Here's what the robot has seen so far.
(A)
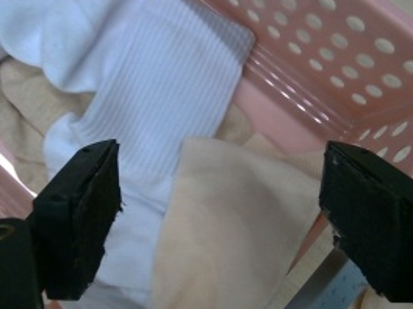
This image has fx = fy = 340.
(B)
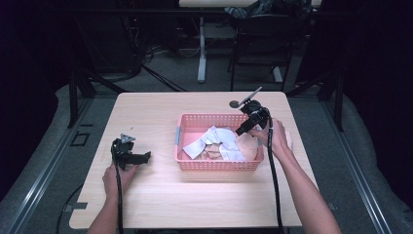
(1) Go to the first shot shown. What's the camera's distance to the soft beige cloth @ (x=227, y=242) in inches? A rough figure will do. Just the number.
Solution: 7
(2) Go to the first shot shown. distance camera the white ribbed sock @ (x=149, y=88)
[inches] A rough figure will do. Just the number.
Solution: 7
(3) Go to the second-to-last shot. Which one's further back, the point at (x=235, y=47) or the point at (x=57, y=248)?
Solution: point at (x=235, y=47)
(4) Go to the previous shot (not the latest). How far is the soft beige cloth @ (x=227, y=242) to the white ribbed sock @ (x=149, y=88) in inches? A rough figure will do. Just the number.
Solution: 4
